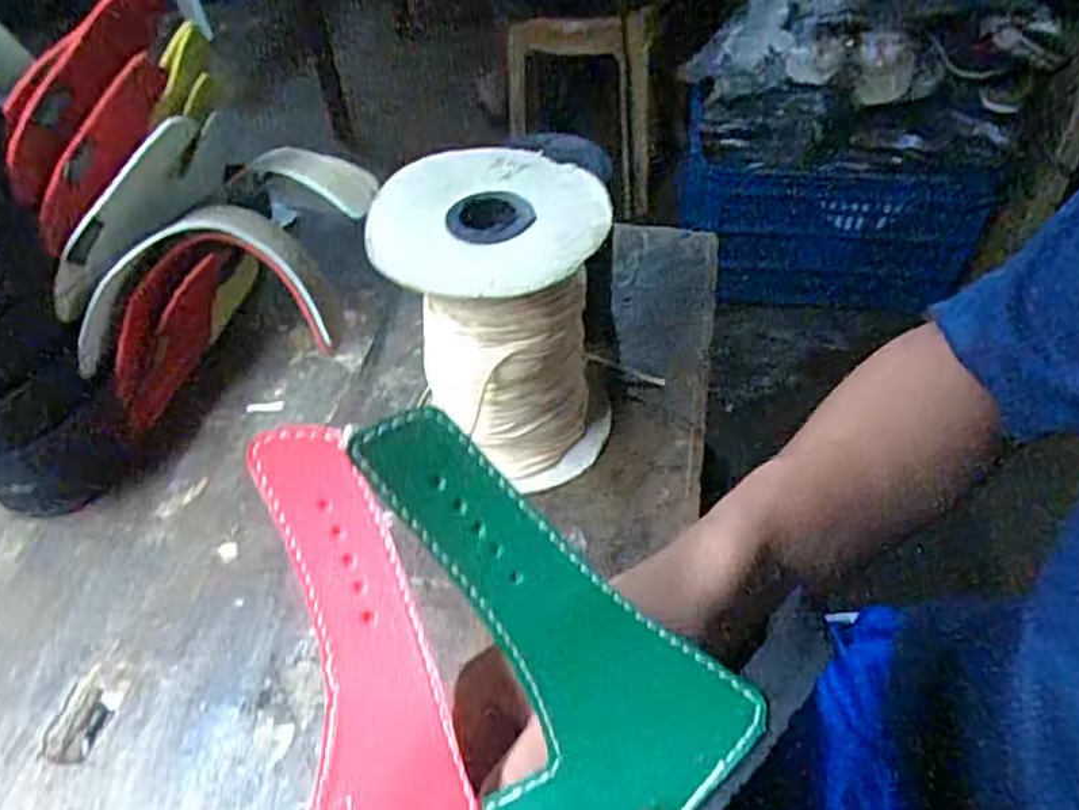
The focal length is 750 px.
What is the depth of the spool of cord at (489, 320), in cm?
36.9
